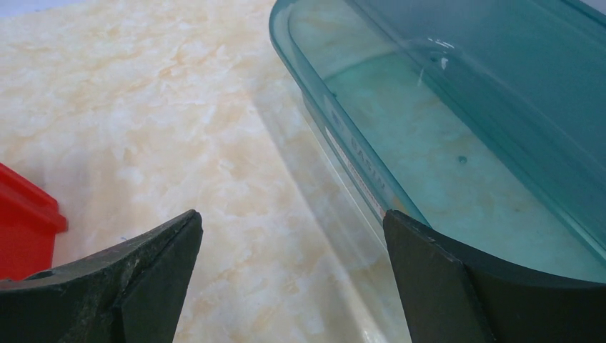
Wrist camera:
Input: Which is closer to where the photo was taken from, pixel column 585, row 43 or pixel column 112, row 61?
Output: pixel column 585, row 43
Input: Between pixel column 227, row 42 and pixel column 527, row 218, what's closest to the camera?
Output: pixel column 527, row 218
Input: What's farther from the viewpoint: pixel column 376, row 26 or pixel column 287, row 48?
Output: pixel column 376, row 26
Input: What's the distance to pixel column 518, row 120 from the camera position (inches)? Round it. Leave out the unit.
Output: 11
Input: Quick check: how far is pixel column 227, row 42 from pixel column 518, row 120 (inches)? Round it. Leave out the unit.
Output: 12
